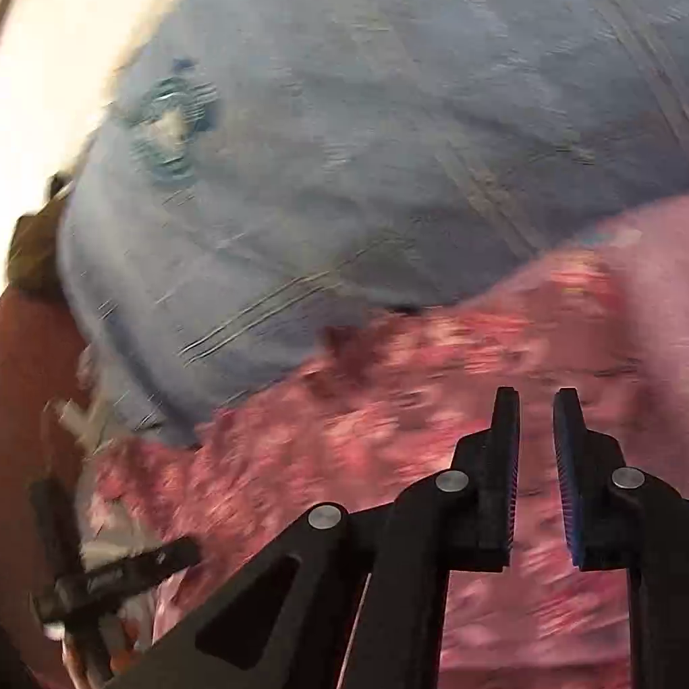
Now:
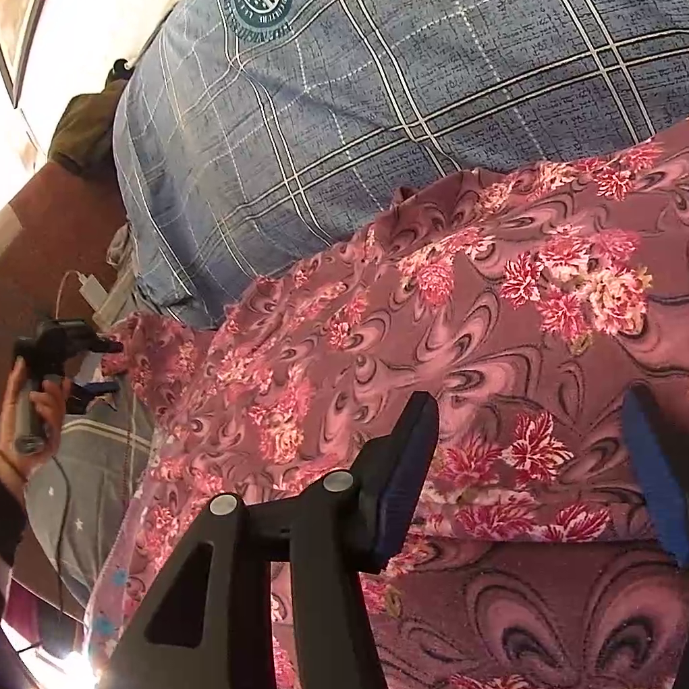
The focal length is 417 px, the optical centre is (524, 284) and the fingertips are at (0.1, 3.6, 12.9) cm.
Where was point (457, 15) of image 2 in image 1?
[336, 163]
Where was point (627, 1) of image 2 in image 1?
[497, 129]
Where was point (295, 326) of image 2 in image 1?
[261, 467]
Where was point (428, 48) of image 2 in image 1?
[318, 198]
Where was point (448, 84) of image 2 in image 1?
[342, 233]
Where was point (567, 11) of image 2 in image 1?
[437, 149]
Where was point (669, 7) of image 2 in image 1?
[539, 128]
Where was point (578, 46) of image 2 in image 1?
[454, 184]
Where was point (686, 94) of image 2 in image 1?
[565, 209]
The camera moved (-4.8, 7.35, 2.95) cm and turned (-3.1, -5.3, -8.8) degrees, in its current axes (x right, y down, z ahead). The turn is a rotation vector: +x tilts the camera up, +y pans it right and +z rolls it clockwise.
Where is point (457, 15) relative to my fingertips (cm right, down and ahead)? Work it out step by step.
In image 1: (336, 163)
Lens distortion: too large to triangulate
Depth by eye ~ 25.4 cm
Right of the camera ~ -4.9 cm
Down from the camera ~ -19.6 cm
Offset = (right, down, depth) - fingertips = (-4.9, -19.6, 25.4) - (0.1, 3.6, 12.9) = (-5.0, -23.2, 12.5) cm
Between the fingers? no
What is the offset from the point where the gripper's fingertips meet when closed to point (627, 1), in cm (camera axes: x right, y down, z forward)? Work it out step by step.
In image 1: (497, 129)
Lens distortion: too large to triangulate
Depth by eye ~ 22.8 cm
Right of the camera ~ 7.0 cm
Down from the camera ~ -19.2 cm
Offset = (right, down, depth) - fingertips = (7.0, -19.2, 22.8) - (0.1, 3.6, 12.9) = (6.9, -22.8, 9.9) cm
Between the fingers? no
